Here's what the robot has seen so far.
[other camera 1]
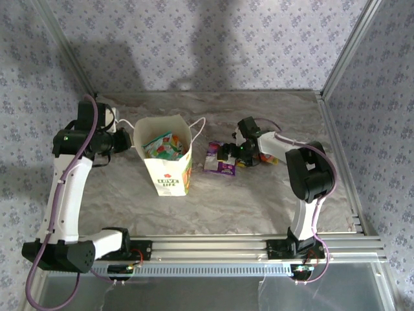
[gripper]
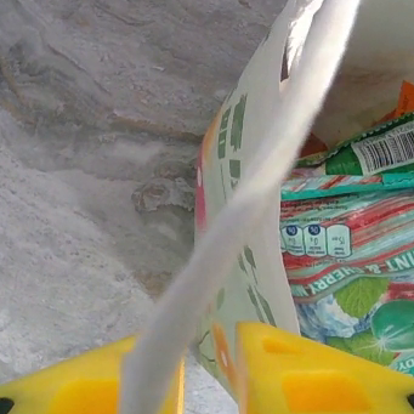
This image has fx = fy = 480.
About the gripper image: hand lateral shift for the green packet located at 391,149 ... Right 3.2 inches
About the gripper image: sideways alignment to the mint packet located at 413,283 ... Right 2.9 inches
